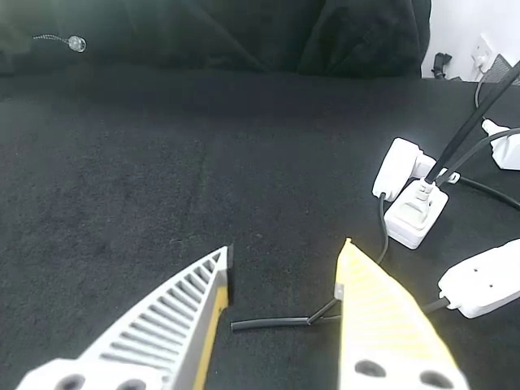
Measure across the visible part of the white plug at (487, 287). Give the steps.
Physical size ≈ 3.3 cm
Opposite edges: (474, 256), (496, 308)
Size in the image = √((496 − 474)² + (308 − 256)²) = 56 px
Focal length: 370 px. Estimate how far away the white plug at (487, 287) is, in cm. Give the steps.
Depth = focal length × physical size / size in the image = 370 × 3.3 / 56 = 21.8 cm
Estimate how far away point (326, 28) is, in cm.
42.3
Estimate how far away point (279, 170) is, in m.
0.316
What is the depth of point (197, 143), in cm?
33.8
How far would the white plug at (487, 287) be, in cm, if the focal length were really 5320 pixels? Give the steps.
Depth = focal length × physical size / size in the image = 5320 × 3.3 / 56 = 313.5 cm
